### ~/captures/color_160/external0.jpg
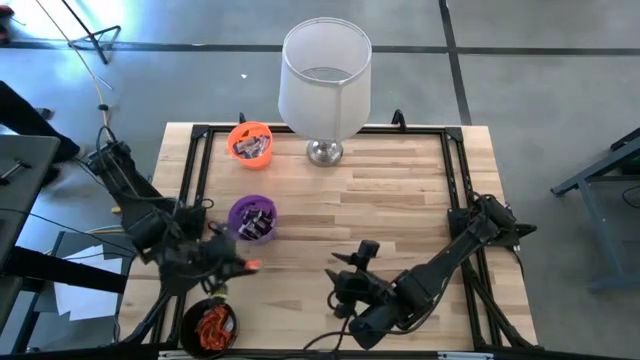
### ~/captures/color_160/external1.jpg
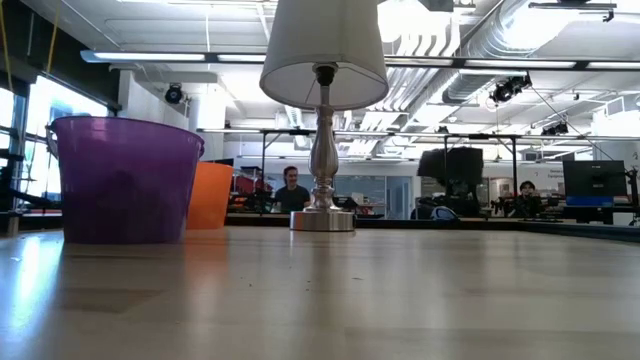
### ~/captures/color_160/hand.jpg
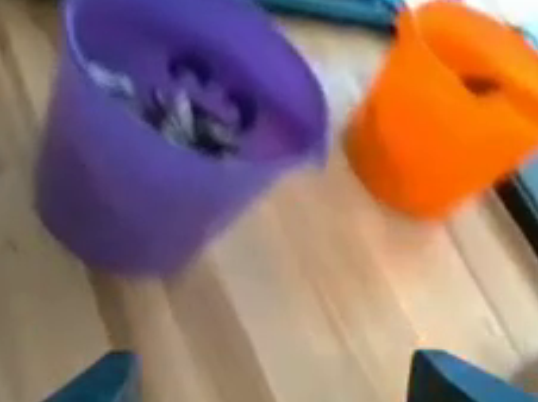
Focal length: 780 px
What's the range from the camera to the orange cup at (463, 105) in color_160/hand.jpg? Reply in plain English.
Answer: Looks like 51.9 centimeters.
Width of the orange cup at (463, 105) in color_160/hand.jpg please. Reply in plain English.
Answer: Looks like 17.4 centimeters.
